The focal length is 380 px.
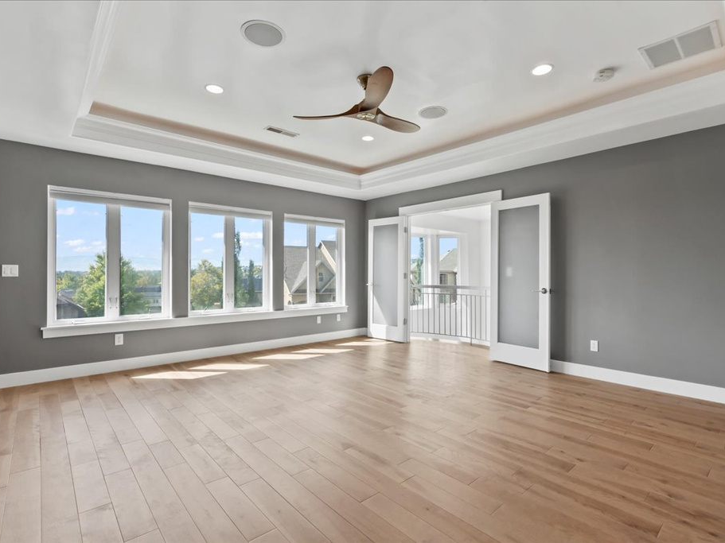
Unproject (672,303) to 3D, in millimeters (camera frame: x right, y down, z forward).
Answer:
(3195, 328, 3890)

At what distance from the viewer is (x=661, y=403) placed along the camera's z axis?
3.56m

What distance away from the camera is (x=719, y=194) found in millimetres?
3606

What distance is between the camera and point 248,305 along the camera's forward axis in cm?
603

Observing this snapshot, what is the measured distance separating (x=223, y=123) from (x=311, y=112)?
3.61 ft

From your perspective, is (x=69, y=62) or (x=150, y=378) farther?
(x=150, y=378)

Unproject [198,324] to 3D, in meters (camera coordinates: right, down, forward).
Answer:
(-2.29, 0.75, 5.41)

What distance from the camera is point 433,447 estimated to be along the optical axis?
2.69 meters

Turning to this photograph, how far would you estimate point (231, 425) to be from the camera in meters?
3.09

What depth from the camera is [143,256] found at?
16.6 ft

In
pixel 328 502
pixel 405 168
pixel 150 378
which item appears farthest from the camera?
pixel 405 168

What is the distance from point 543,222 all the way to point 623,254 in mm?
929

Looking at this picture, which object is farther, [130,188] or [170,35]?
[130,188]

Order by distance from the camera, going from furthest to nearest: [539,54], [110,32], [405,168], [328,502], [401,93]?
[405,168] → [401,93] → [539,54] → [110,32] → [328,502]

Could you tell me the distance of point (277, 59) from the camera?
10.1ft

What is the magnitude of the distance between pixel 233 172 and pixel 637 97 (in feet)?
15.6

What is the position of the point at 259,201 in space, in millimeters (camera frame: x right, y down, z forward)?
(-1608, -1101, 6066)

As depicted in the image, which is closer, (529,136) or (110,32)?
(110,32)

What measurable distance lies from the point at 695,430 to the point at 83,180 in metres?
6.52

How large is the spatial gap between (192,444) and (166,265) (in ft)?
10.3

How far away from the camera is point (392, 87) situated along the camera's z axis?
3.58m

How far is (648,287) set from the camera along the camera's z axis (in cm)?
405

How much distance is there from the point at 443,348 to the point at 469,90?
400 centimetres
